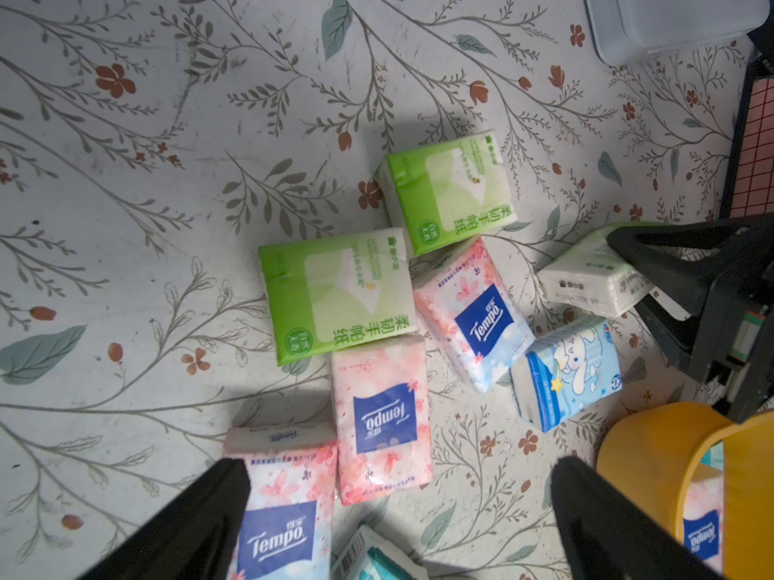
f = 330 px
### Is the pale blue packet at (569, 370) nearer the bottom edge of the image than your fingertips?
nope

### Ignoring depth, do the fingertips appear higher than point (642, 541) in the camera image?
yep

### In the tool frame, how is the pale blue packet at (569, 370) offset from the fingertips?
114 millimeters right, then 52 millimeters down, then 105 millimeters forward

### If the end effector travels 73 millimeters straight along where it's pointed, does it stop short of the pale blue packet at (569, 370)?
yep

